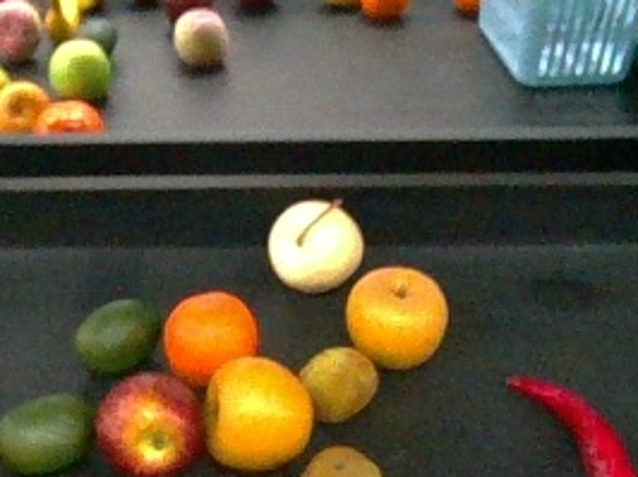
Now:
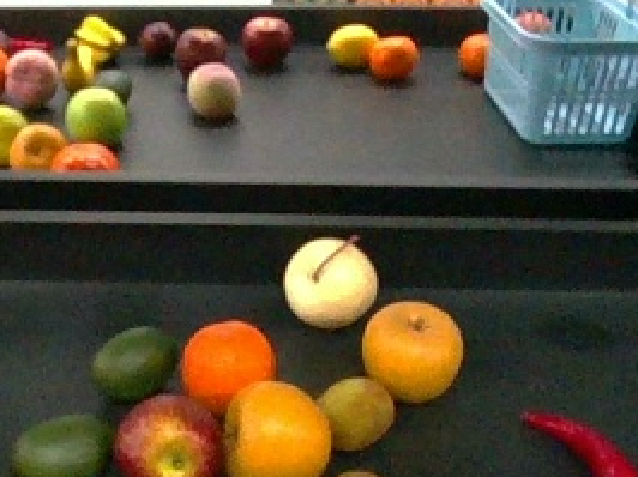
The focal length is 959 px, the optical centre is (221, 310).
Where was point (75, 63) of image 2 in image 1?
[58, 14]
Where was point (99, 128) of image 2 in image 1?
[82, 84]
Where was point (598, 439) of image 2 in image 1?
[582, 405]
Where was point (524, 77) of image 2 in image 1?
[518, 17]
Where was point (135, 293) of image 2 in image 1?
[120, 259]
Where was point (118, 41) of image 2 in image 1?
out of view
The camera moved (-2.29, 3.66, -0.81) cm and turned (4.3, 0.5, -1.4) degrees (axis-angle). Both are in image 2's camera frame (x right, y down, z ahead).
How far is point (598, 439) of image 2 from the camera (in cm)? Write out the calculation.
Same point in image 1: (582, 405)
Lens distortion: small
Corrected for the turn = (582, 405) rotated by (-4.3, -0.5, 1.4) degrees = (573, 487)
Parallax in y = 487 - 439 = 48 px
Pixels from centre = 487 - 310 = 177 px
Depth = (focal length * move down - pixels from centre * move ahead) / parallax = (959 * 3.66 - 177 * (-0.81)) / 48 = (3509.94 - (-143.37)) / 48 = 3653.31 / 48 = 76.1 cm
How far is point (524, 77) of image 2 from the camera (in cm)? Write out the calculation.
Same point in image 1: (518, 17)
Lens distortion: small
Corrected for the turn = (518, 17) rotated by (-4.3, -0.5, 1.4) degrees = (509, 102)
Parallax in y = 102 - 77 = 25 px
Pixels from centre = 102 - 310 = -208 px
Depth = (focal length * move down - pixels from centre * move ahead) / parallax = (959 * 3.66 - (-208) * (-0.81)) / 25 = (3509.94 - 168.48) / 25 = 3341.46 / 25 = 133.7 cm
